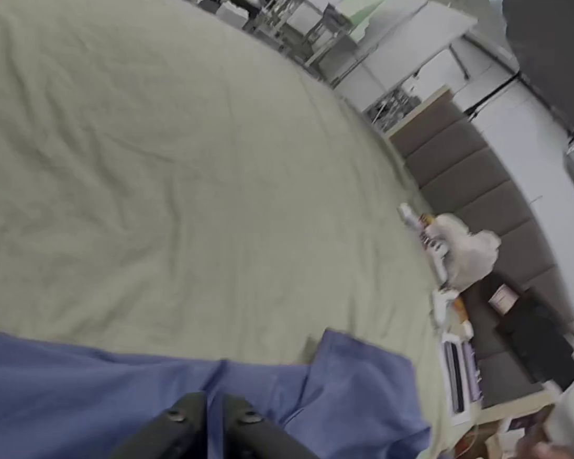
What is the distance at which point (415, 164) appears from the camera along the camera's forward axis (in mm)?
1127

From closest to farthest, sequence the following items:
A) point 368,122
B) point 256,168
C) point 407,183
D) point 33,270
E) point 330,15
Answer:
point 33,270
point 256,168
point 407,183
point 368,122
point 330,15

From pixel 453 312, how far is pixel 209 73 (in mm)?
801

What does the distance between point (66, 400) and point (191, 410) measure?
3.46 inches

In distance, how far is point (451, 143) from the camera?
102.8 centimetres

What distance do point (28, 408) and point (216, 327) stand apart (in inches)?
5.64

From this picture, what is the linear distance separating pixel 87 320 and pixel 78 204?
0.291 feet

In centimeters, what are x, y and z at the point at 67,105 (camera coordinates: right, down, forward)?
(-19.9, -12.8, 21.5)

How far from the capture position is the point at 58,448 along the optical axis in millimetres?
85

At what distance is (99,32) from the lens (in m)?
0.32

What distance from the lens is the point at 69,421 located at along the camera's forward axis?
97 millimetres

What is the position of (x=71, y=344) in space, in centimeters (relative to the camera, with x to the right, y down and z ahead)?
(-12.2, 6.5, 13.0)

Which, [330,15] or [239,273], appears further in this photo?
[330,15]

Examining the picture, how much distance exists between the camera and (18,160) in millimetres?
156

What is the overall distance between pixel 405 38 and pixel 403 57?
326 millimetres

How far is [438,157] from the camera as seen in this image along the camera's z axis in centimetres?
105.6

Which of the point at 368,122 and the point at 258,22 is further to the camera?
the point at 258,22

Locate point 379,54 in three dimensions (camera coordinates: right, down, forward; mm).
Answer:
(1098, -1918, 2878)

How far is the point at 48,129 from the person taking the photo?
0.620ft

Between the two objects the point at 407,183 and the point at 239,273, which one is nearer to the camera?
the point at 239,273

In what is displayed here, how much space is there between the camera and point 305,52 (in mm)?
3967

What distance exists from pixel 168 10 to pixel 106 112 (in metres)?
0.51

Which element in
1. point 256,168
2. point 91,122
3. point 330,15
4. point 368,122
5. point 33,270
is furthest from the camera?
point 330,15
